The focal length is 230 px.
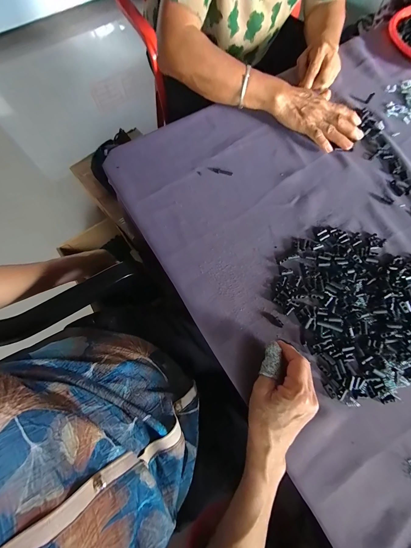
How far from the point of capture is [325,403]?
0.996 ft

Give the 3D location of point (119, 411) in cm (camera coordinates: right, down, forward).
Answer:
(-9.6, 15.4, 26.3)

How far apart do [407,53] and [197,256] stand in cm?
66.0

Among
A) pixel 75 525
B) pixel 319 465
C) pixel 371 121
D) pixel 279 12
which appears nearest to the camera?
pixel 75 525

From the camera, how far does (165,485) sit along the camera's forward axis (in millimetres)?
262

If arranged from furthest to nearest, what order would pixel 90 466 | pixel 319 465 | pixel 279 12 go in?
pixel 279 12, pixel 319 465, pixel 90 466

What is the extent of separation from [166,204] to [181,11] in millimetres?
313

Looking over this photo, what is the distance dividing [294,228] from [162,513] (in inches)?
15.83

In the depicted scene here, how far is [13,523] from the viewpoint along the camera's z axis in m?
0.15

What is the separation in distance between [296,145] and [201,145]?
6.99 inches

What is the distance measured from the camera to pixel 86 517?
0.18m

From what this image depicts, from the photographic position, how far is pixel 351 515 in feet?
0.89

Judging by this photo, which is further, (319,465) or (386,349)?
(386,349)

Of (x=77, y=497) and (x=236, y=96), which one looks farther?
(x=236, y=96)

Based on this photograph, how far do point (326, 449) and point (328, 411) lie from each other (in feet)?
0.14

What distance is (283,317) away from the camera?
0.34 metres

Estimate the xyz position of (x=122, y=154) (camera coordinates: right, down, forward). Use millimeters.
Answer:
(-156, -225, 442)

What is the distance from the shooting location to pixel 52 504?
0.544 ft

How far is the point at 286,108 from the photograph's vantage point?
0.43 meters

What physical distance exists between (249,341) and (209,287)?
96 mm

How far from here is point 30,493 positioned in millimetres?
164

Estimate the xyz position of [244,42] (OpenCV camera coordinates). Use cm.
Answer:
(9.3, -55.1, 55.8)

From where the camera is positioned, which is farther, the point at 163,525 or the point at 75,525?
the point at 163,525
